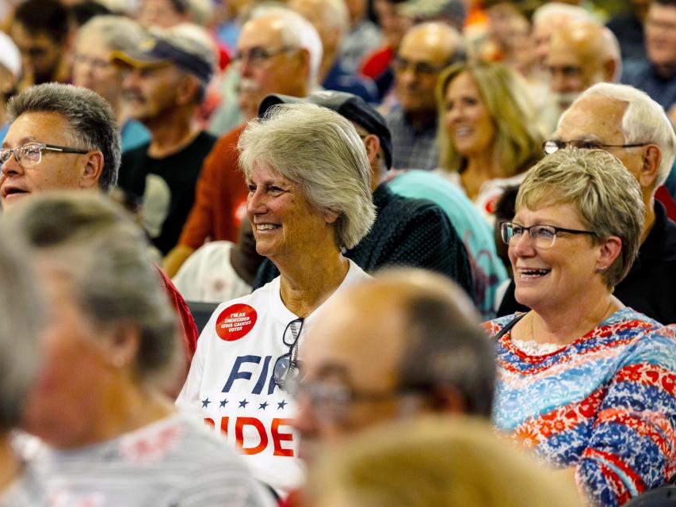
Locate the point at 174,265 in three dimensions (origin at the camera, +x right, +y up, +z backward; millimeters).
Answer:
(-698, -53, -10668)

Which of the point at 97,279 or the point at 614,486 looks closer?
the point at 97,279

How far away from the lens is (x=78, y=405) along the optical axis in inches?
146

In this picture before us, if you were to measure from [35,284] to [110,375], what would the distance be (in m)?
0.63

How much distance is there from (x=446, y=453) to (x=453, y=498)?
3.1 inches

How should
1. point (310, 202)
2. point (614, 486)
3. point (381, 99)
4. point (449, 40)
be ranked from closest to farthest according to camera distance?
1. point (614, 486)
2. point (310, 202)
3. point (449, 40)
4. point (381, 99)

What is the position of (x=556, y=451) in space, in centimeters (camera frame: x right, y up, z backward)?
(51, -46, -578)

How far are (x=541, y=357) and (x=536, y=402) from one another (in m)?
0.20

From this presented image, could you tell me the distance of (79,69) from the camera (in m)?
13.8

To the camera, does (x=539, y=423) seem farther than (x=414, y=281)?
Yes

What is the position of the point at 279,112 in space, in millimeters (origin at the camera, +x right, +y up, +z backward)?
(-167, 400, -7101)

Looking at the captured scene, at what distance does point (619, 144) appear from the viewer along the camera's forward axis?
26.0 feet

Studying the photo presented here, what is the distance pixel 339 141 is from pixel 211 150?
196 inches

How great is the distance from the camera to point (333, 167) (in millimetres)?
6816

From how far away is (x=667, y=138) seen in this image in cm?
796

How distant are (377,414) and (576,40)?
29.0ft

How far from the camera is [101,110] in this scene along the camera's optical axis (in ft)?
24.4

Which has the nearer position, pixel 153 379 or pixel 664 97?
pixel 153 379

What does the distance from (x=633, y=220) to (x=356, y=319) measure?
2.84 metres

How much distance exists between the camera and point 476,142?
448 inches

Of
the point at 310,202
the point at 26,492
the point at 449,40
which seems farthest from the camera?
the point at 449,40

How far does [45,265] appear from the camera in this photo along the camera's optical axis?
12.2 feet

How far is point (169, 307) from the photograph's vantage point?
13.1 ft
